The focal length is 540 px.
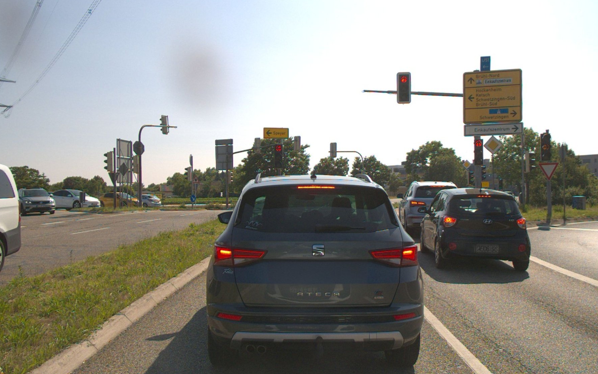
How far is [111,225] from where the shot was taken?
2182cm

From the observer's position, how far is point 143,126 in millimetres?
36983

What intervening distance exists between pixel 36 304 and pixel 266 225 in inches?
138

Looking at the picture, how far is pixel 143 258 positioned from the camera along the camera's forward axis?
1015cm

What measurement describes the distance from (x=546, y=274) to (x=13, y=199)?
31.0 ft

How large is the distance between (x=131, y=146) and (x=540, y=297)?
105 ft

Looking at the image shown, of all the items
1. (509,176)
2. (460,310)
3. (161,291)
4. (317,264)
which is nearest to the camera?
(317,264)

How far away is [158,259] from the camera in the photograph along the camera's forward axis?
9785mm

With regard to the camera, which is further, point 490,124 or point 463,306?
point 490,124

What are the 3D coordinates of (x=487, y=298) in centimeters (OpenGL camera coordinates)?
(263, -147, -756)

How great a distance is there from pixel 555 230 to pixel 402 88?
31.0 ft

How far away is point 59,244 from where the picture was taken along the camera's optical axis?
560 inches

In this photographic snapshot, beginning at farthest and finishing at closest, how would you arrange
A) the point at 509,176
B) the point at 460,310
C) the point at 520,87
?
the point at 509,176 → the point at 520,87 → the point at 460,310

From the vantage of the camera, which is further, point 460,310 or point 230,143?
point 230,143

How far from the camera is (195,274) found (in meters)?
9.11

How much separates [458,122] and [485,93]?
1680mm

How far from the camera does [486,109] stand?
80.3 feet

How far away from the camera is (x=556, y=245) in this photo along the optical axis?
1435 centimetres

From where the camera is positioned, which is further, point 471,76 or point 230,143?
point 230,143

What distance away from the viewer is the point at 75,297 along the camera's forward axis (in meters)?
6.45

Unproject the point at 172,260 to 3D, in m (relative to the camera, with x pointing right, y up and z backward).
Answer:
(-2.25, -1.25, -9.62)

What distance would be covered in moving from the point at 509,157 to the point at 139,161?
46211 mm

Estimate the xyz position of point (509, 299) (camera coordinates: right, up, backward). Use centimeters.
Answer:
(287, -146, -741)
